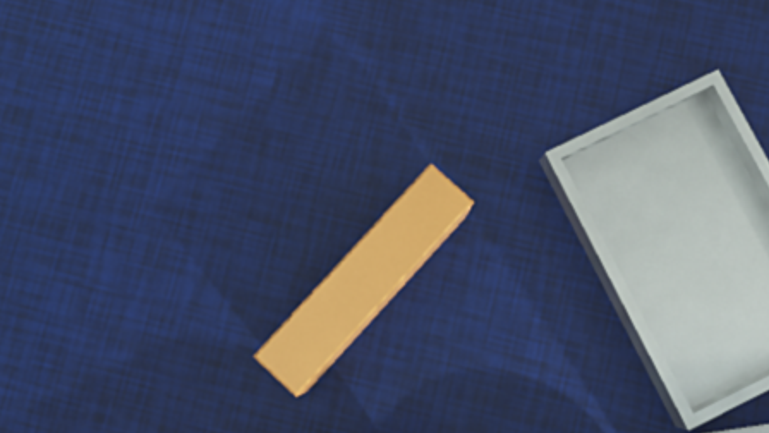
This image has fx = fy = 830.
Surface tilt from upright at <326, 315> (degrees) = 90
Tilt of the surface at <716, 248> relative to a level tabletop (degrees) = 0
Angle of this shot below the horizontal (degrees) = 81
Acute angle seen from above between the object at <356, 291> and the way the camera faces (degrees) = 46
